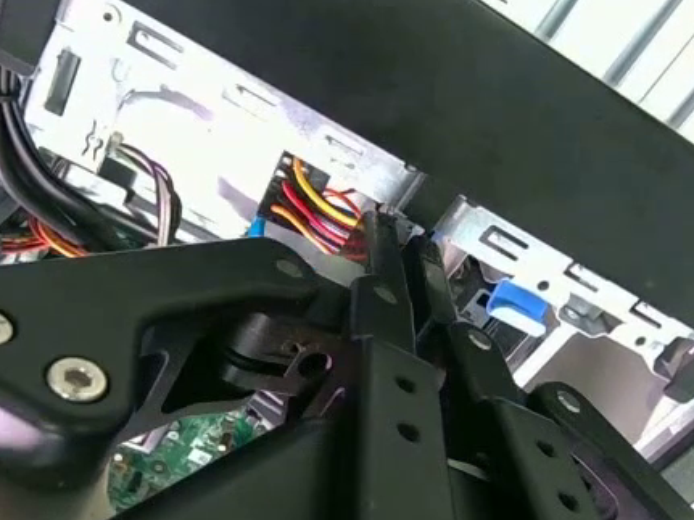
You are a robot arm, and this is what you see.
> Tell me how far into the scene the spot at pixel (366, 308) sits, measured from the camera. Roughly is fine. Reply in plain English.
It's about 118 mm away.
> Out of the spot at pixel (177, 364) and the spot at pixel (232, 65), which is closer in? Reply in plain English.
The spot at pixel (177, 364).
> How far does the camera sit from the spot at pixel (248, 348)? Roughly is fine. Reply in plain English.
That's 109 mm.
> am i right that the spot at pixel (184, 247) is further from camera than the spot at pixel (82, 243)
no
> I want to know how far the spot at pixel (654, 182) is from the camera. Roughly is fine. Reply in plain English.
143 mm from the camera.
